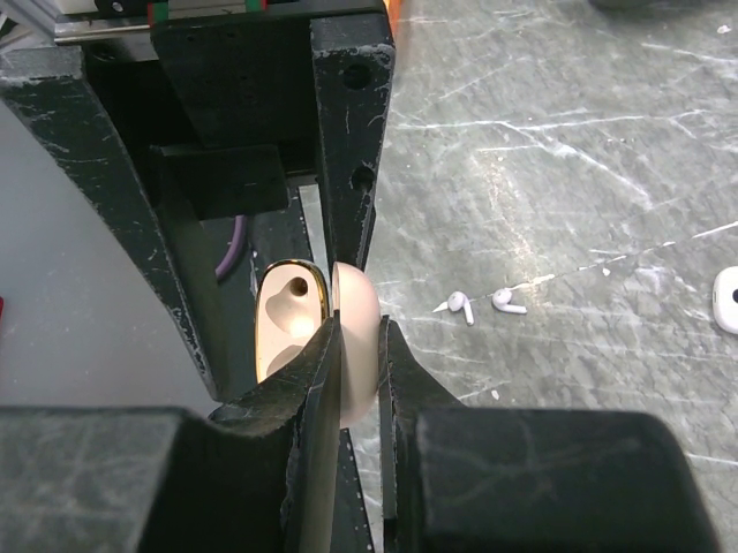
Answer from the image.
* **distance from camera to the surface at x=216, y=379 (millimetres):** 166
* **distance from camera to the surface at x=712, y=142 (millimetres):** 394
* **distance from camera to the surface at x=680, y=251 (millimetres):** 379
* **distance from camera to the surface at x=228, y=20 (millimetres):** 112
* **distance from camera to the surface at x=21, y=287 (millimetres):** 542
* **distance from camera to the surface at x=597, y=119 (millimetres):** 424
